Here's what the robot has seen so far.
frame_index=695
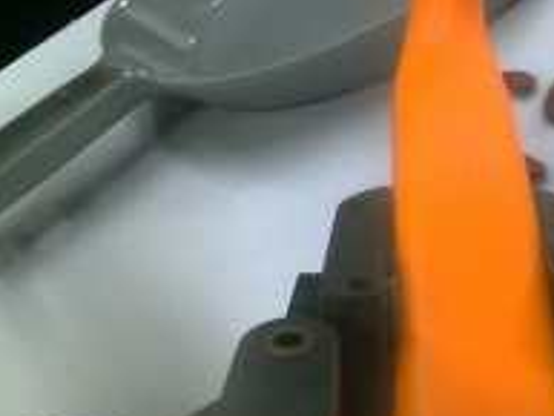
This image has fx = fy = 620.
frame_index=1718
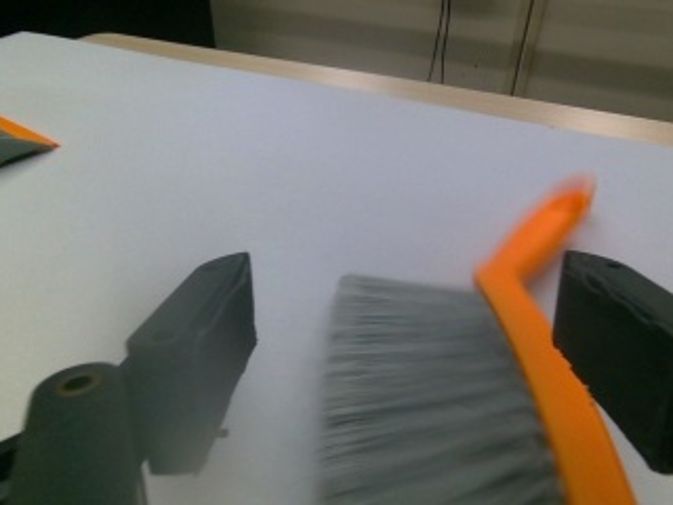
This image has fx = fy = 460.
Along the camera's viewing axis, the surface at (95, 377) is seven centimetres out.
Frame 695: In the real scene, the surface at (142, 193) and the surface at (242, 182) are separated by four centimetres, point to point.
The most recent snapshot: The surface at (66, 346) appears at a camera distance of nineteen centimetres.
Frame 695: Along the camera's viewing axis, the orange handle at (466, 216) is eight centimetres out.
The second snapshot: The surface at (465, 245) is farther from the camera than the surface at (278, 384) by six centimetres.
